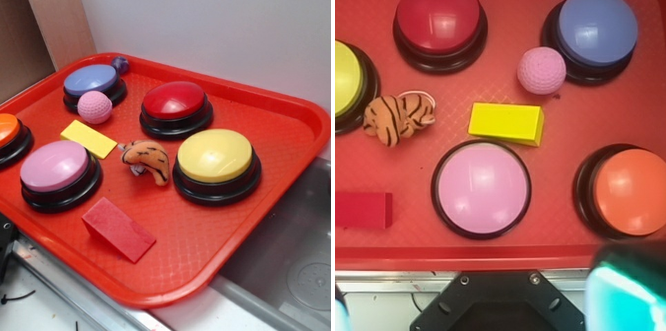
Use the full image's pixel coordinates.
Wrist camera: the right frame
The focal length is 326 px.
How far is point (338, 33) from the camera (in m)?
0.302
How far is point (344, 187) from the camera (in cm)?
29.0
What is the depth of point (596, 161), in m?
0.273
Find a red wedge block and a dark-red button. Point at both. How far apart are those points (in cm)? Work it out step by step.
Red wedge block: at (361, 209), depth ~ 27.5 cm
Dark-red button: at (439, 18), depth ~ 26.8 cm
Offset across the image ~ 17.4 cm
Depth offset = 27.5 - 26.8 = 0.7 cm
Total distance = sqrt(offset across the image**2 + depth offset**2) = sqrt(17.4**2 + 0.7**2) = 17.4 cm
